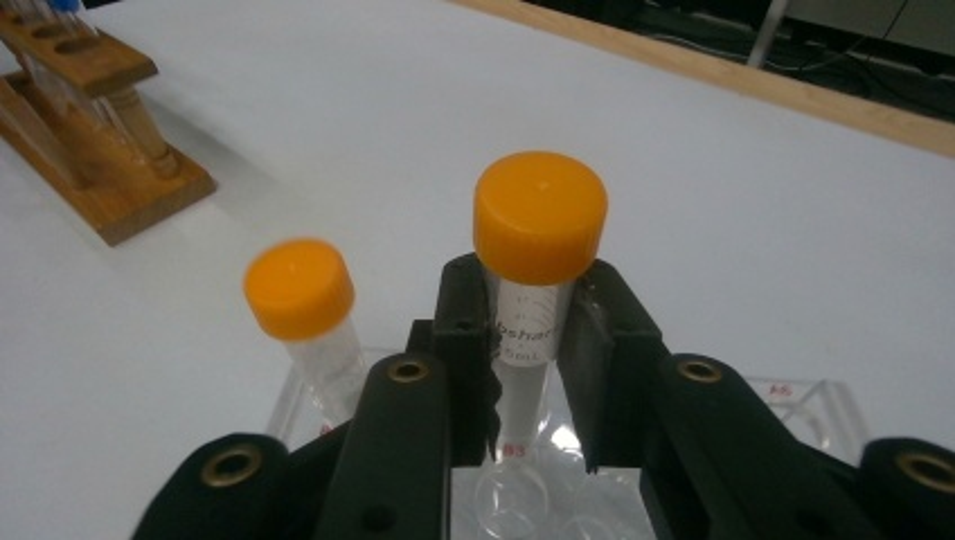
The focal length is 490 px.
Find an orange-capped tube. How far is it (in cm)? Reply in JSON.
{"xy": [300, 289], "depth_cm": 9.7}
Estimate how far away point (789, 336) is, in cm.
23.2
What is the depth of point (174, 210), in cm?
29.5
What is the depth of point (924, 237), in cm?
27.6
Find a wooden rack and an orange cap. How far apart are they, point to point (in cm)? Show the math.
Wooden rack: at (88, 140), depth ≈ 32.5 cm
Orange cap: at (539, 194), depth ≈ 6.3 cm
Gap across the image ≈ 27.8 cm
Depth gap = 32.5 − 6.3 = 26.2 cm
Distance = √(gap across the image² + depth gap²) = √(27.8² + 26.2²) = 38.2 cm
